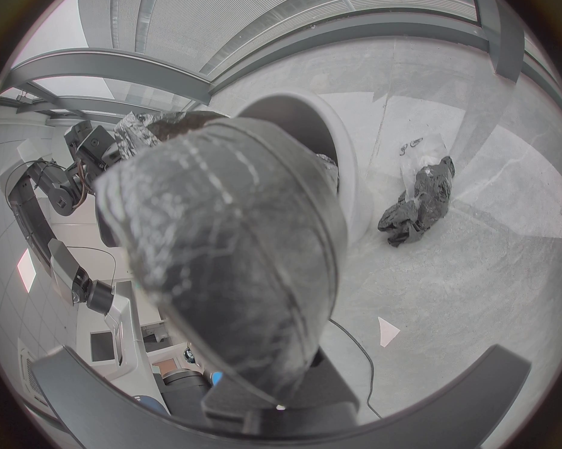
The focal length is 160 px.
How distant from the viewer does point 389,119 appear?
0.23 meters

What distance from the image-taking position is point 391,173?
23.8 cm

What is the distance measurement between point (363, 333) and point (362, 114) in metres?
0.47

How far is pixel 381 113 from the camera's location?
234 mm

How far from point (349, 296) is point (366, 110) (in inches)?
15.64

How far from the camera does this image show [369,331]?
27.2 cm

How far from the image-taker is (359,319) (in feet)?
0.96

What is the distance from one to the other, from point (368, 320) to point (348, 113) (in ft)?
1.47

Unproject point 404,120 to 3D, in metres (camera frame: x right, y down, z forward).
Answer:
(0.228, -0.190, 0.206)

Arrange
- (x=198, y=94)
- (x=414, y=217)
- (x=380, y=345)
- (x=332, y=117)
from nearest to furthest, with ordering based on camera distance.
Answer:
(x=332, y=117) < (x=414, y=217) < (x=380, y=345) < (x=198, y=94)

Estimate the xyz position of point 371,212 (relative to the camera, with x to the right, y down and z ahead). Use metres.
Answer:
(0.173, -0.022, 0.274)

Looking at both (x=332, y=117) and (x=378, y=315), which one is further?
(x=378, y=315)

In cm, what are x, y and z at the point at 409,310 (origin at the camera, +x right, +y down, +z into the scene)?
(24.2, 16.0, 21.9)

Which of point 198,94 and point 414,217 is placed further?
point 198,94

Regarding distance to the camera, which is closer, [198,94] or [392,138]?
[392,138]

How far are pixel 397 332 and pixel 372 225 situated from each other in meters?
0.23

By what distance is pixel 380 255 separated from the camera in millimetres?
262

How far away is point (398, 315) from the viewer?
0.762ft

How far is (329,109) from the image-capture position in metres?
0.09

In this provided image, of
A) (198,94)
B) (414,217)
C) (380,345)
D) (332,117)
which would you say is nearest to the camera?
(332,117)

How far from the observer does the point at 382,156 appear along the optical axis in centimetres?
24.5

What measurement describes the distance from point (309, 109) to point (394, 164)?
0.716 feet

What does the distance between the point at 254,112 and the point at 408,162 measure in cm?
24.5
